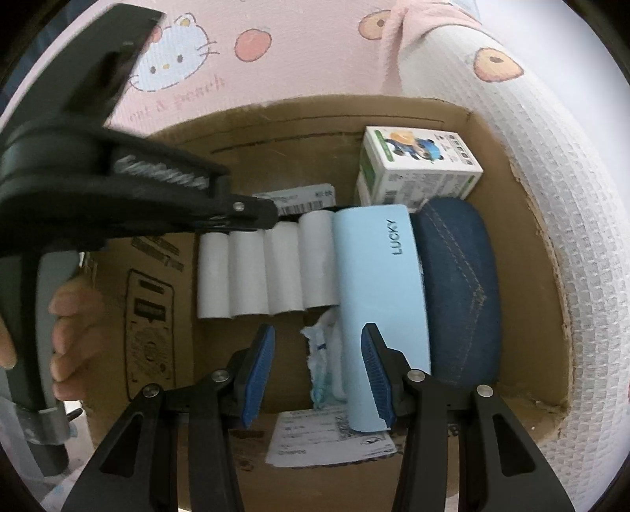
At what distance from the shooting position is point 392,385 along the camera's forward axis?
0.076 metres

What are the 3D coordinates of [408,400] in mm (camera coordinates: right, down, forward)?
(33, 47, 70)

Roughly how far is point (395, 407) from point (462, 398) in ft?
0.087

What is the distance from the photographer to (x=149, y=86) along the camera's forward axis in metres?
0.306

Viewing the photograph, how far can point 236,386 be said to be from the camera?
0.076 metres

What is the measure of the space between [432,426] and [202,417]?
0.069 m

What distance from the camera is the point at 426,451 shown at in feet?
0.149

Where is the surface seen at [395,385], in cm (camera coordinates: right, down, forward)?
(2.9, 4.3, 7.5)

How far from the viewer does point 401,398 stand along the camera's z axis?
0.071 m

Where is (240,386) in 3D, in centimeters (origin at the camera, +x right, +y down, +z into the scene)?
(-2.6, 4.4, 7.6)

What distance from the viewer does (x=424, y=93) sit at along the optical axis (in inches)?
12.63

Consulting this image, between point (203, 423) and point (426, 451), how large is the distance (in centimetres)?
6.4

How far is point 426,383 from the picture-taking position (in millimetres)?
73

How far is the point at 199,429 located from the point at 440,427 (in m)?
0.071

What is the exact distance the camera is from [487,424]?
0.049 metres

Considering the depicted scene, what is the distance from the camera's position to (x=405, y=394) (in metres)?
0.073
